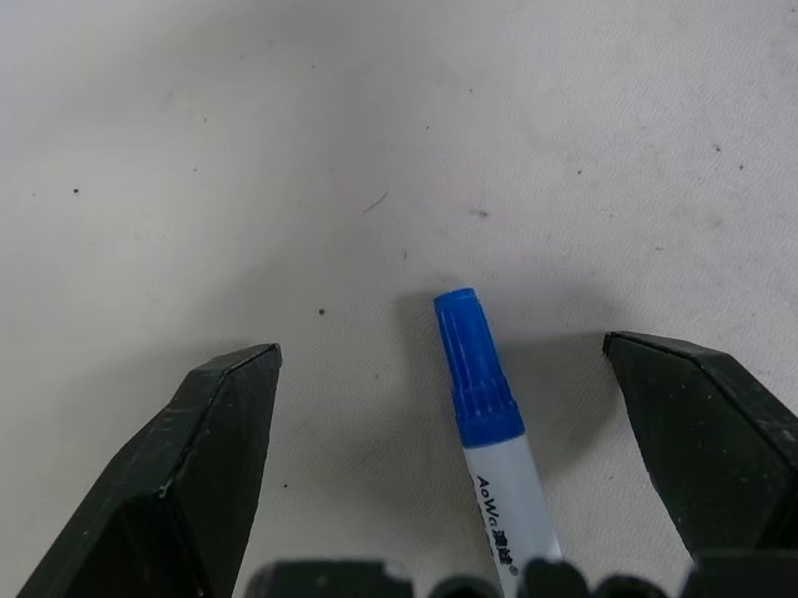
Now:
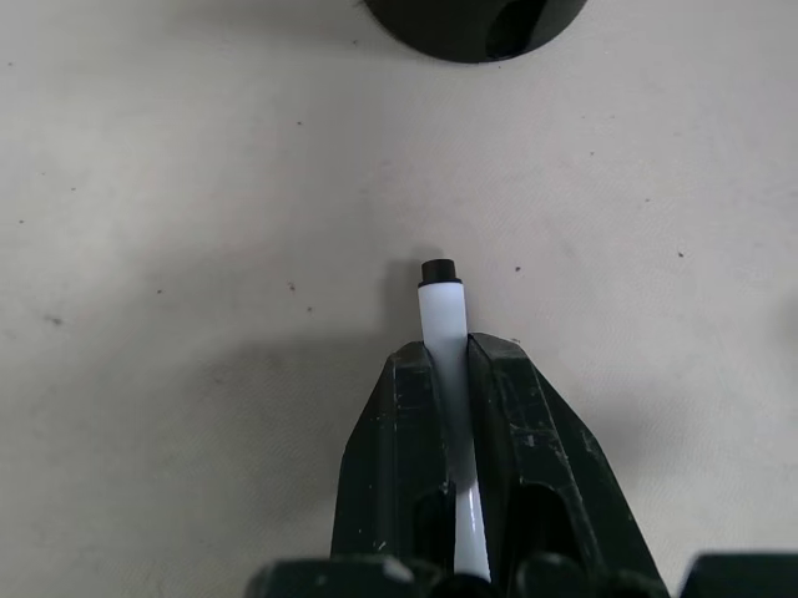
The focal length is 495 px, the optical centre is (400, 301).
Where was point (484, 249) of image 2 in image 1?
out of view
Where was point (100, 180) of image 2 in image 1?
[495, 56]
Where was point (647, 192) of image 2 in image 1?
out of view
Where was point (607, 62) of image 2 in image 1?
out of view
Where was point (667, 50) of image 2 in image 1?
out of view
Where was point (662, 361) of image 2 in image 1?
out of view
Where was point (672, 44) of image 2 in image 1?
out of view
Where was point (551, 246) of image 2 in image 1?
out of view
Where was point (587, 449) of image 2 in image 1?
on the gripper
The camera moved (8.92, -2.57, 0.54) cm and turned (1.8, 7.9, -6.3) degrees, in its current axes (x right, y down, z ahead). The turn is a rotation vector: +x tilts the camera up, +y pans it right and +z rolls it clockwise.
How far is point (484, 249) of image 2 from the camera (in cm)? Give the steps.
In image 1: out of view, so can't triangulate
Depth by eye ≈ 12.1 cm
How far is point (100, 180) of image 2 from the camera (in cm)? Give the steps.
In image 1: (495, 56)
Lens distortion: small
Without the rotation = (495, 56) rotated by (-1.8, -7.9, 6.3) degrees = (449, 87)
Parallax in x = 449 - 100 = 349 px
Pixels from centre = 449 - 400 = 49 px
Depth = (focal length · move right - pixels from centre · move ahead) / parallax = (495 · 8.92 - 49 · 0.54) / 349 = (4415.4 - 26.46) / 349 = 4388.94 / 349 = 12.6 cm
